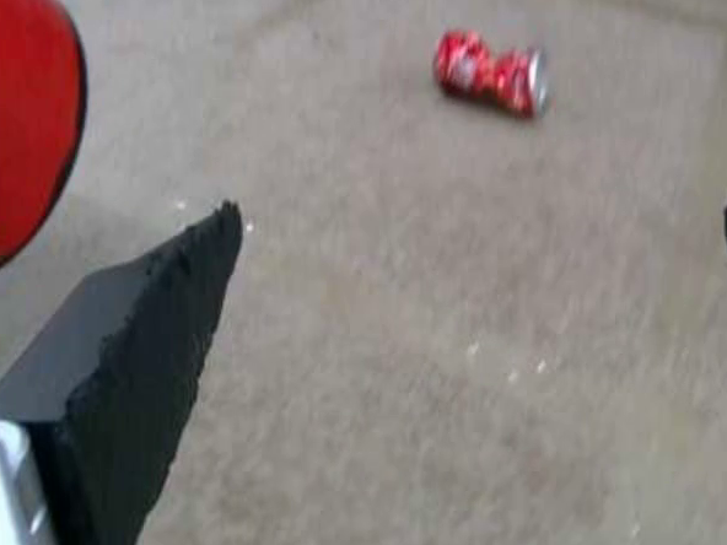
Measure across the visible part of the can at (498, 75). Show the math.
True span ≈ 12.9 cm
Opposite edges: (434, 57), (545, 88)
Span in the image = √((545 − 434)² + (88 − 57)²) = 115 px
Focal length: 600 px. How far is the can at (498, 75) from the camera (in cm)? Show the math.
Distance = focal length × true span / span in the image = 600 × 12.9 / 115 = 67.3 cm
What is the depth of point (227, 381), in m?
0.424
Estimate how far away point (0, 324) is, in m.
0.460
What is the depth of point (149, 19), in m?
0.866
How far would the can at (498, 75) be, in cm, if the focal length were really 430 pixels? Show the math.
Distance = focal length × true span / span in the image = 430 × 12.9 / 115 = 48.2 cm
